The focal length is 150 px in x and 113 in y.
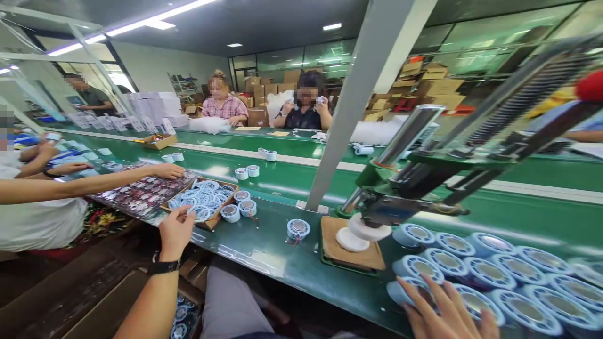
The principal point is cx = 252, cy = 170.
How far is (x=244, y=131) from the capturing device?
1327mm

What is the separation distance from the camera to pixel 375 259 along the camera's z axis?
0.331 meters

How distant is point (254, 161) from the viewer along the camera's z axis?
882 millimetres

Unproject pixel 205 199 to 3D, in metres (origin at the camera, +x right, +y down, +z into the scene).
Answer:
(-0.155, 0.125, 0.485)

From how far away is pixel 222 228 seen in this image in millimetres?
481

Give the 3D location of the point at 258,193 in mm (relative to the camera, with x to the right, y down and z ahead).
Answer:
(20, 120, 587)

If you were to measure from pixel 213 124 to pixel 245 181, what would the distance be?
92.9 cm

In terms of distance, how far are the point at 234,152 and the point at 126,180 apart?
527 millimetres

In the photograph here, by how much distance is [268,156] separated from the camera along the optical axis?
31.17 inches

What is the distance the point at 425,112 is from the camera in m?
0.203

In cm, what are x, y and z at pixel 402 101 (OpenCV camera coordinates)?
(345.6, -213.2, 343.1)

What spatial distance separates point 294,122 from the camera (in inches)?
49.20

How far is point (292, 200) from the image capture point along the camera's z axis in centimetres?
54.1

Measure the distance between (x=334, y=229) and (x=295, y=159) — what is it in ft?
1.705

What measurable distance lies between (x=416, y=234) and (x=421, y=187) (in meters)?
0.304

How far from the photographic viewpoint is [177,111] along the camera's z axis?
1619 mm

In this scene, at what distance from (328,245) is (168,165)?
0.688 m
